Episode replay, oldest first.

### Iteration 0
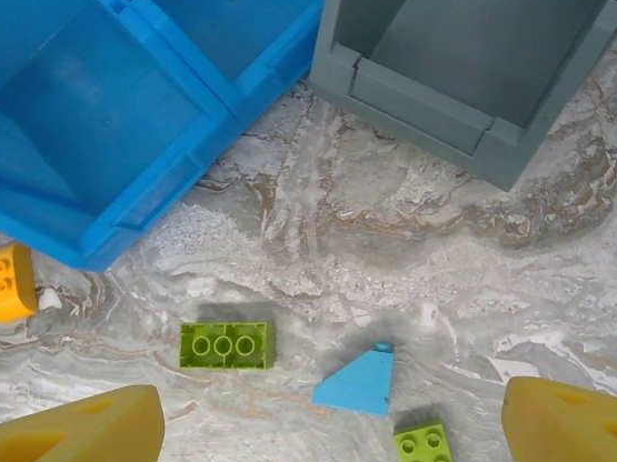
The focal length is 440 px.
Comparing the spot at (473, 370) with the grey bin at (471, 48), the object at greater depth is the grey bin at (471, 48).

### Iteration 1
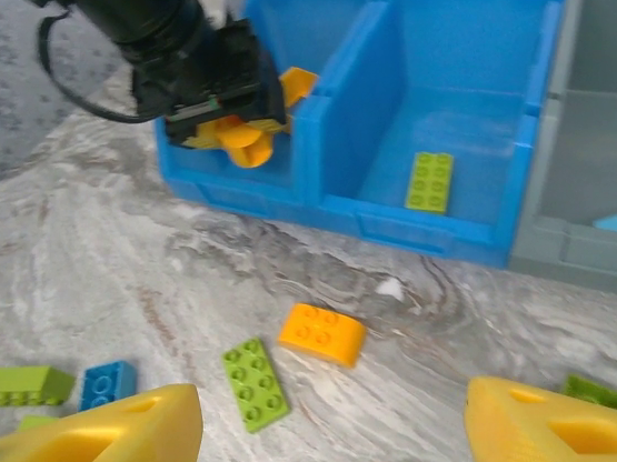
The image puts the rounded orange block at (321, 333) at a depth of 12 in.

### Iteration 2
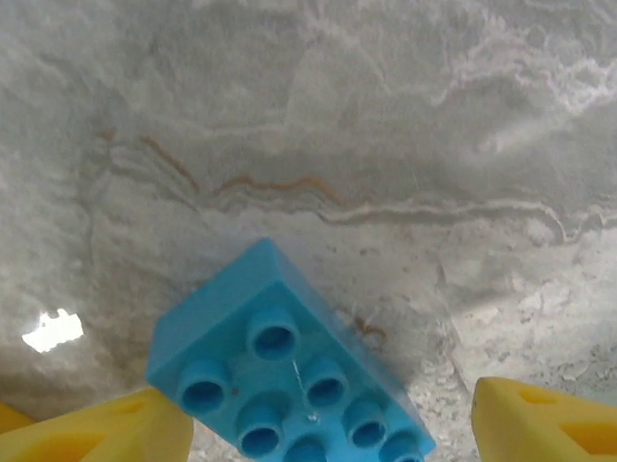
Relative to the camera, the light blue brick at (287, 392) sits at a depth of 3 in.

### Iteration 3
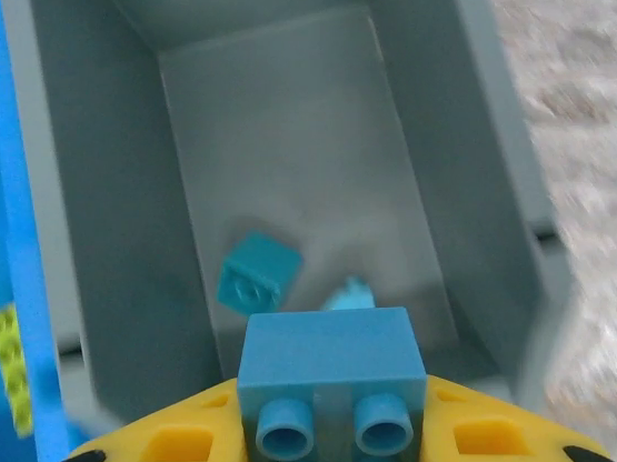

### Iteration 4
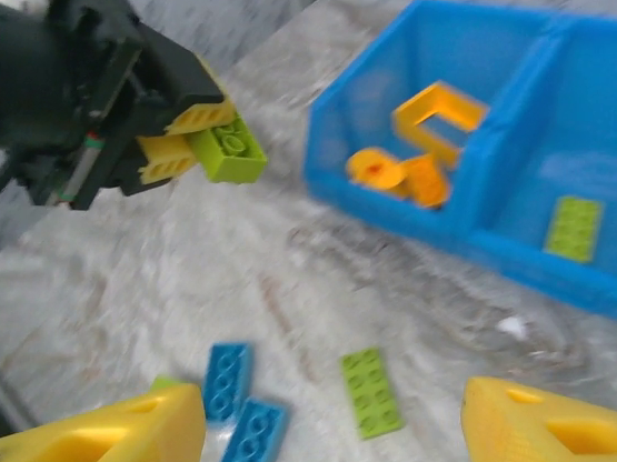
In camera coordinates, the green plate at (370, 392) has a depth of 13 in.
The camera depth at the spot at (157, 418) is 3 in.
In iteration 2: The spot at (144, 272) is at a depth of 4 in.
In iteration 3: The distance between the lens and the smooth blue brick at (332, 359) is 3 in.

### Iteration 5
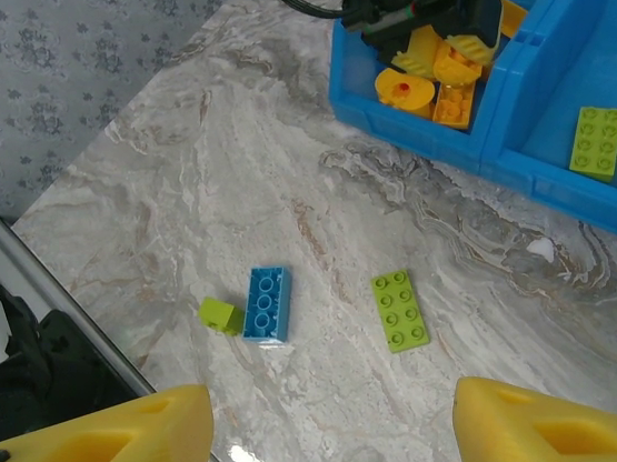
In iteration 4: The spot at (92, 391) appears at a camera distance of 15 in.
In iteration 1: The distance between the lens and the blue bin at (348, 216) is 13 in.
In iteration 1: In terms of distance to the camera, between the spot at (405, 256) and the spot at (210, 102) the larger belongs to the spot at (405, 256).
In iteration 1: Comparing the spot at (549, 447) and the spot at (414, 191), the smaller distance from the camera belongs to the spot at (549, 447).
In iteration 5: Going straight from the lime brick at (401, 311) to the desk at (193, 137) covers 13 in.
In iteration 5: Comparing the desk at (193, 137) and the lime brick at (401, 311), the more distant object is the desk.
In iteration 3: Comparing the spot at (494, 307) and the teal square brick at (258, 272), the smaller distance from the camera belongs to the spot at (494, 307).
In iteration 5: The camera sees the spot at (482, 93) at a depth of 16 in.
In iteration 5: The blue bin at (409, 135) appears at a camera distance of 15 in.
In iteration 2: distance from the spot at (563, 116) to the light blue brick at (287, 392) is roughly 3 in
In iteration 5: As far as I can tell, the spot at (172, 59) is 24 in from the camera.
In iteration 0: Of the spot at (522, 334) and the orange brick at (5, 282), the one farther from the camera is the orange brick at (5, 282).
